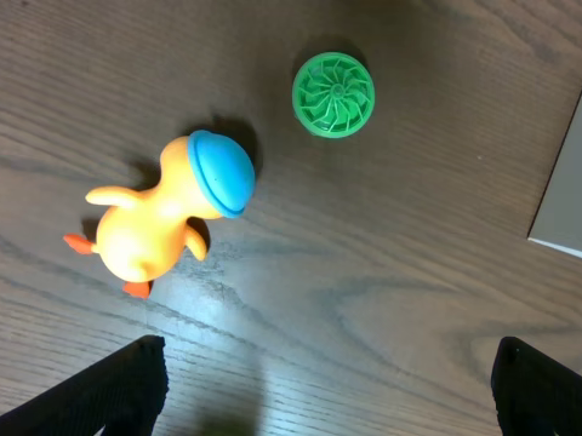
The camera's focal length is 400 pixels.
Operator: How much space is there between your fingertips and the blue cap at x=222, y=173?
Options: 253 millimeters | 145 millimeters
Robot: 145 millimeters
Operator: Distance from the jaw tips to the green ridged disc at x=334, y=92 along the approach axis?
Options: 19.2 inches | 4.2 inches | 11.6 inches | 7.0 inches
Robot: 7.0 inches
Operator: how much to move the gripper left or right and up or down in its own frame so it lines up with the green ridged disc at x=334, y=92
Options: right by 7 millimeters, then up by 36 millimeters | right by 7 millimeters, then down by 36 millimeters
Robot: right by 7 millimeters, then up by 36 millimeters
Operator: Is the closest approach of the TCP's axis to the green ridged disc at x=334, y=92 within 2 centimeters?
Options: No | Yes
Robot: No
